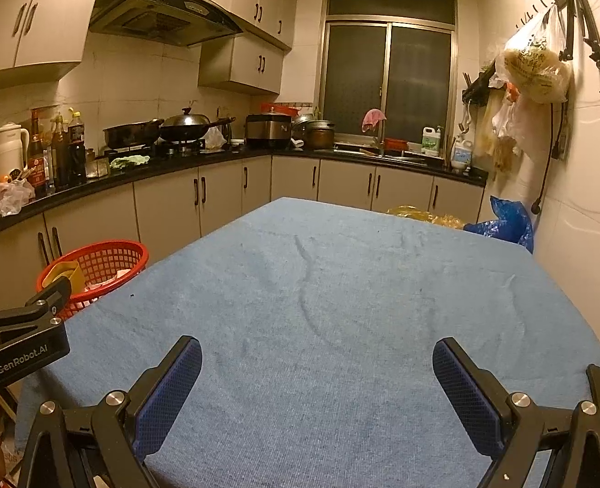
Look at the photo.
The depth of the surface at column 389, row 314 is 12 in.
The depth gap between the surface at column 281, row 396 and the farther surface at column 165, row 202 is 36 in.
The surface at column 154, row 361 sits 8 in from the camera.
